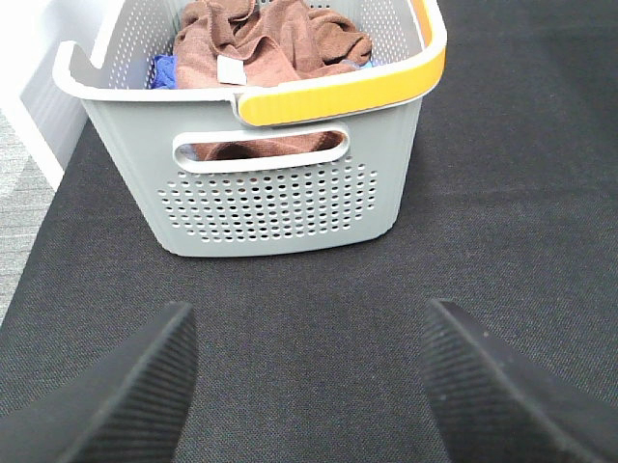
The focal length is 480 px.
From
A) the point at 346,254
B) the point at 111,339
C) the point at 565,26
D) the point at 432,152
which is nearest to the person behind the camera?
the point at 111,339

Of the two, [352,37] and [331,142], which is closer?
[331,142]

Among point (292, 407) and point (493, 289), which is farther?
point (493, 289)

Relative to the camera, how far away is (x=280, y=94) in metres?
0.281

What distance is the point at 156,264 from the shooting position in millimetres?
443

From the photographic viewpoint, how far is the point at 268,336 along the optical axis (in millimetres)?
391

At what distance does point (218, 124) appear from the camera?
1.003ft

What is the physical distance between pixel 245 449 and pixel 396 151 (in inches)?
9.47

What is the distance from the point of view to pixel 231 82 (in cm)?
46.1

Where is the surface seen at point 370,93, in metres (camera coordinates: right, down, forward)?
(0.039, -0.073, 0.297)

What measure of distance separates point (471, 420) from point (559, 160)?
48.2cm

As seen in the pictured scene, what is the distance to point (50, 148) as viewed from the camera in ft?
1.963

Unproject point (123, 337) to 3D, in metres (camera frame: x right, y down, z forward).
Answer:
(-0.152, 0.105, 0.397)

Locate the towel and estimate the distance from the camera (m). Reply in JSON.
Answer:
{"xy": [206, 49], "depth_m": 0.482}

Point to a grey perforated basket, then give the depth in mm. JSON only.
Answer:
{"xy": [281, 204], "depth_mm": 381}

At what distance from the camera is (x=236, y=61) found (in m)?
0.476

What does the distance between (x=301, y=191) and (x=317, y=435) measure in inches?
7.00

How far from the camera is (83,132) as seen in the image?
57.4 cm

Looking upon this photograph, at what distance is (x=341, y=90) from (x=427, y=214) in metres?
0.217
